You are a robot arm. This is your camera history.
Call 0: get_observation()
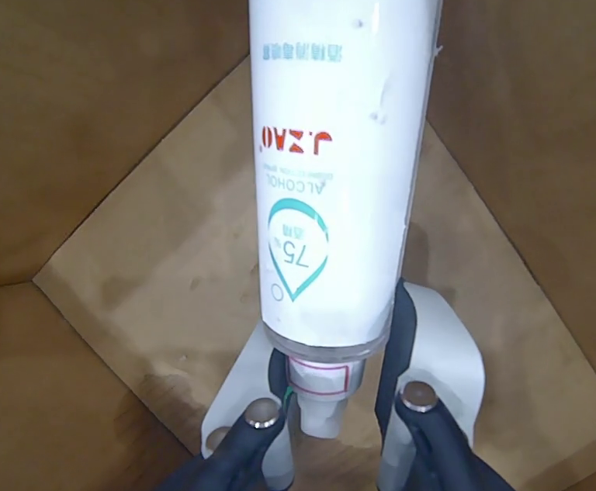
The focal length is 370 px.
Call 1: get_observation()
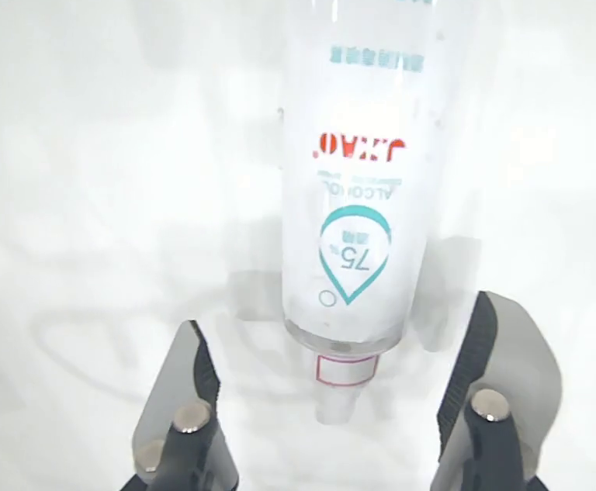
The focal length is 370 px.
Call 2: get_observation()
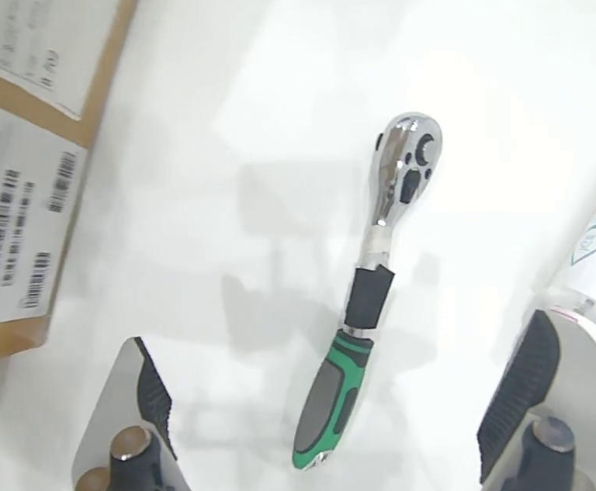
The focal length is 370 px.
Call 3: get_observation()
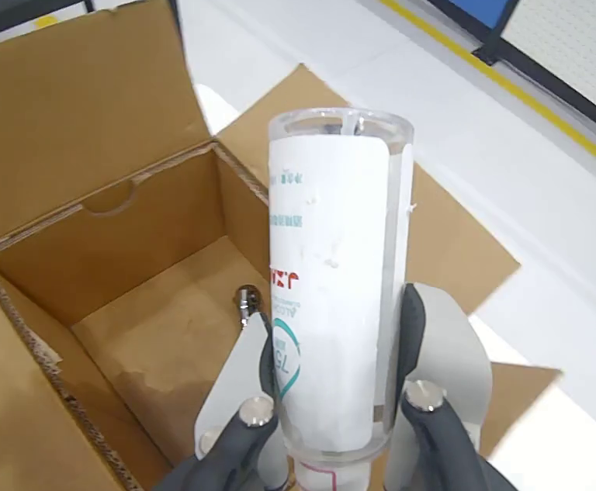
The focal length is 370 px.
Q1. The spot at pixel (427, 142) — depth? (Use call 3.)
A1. Roughly 165.1 centimeters from the viewpoint.

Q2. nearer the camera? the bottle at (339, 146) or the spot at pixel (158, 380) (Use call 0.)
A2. Going with the bottle at (339, 146).

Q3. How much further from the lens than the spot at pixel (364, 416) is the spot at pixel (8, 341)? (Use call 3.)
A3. 18.2 centimeters.

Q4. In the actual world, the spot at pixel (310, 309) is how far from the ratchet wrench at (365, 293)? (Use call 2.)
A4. roughly 4.1 centimeters

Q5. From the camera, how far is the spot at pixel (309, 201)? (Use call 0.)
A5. The spot at pixel (309, 201) sits about 8.1 centimeters away.

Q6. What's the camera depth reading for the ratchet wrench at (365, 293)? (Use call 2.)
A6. Roughly 19.9 centimeters.

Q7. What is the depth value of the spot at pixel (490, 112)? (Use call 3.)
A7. It's 183.8 centimeters away.

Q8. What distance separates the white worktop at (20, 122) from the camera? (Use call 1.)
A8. Depth: 13.1 centimeters.

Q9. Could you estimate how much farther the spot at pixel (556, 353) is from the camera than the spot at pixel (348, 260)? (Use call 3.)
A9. Close to 106.2 centimeters.

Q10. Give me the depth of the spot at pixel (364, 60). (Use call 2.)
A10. About 22.5 centimeters.

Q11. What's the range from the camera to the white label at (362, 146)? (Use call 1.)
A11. Its depth is about 7.9 centimeters.

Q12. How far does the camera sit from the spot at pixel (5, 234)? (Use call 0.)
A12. About 18.1 centimeters from the camera.

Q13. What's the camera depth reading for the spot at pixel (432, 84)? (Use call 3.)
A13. Close to 189.2 centimeters.

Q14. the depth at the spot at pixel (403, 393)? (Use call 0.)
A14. 7.9 centimeters from the camera.

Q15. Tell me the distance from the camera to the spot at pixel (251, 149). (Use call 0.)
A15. Approximately 19.3 centimeters.

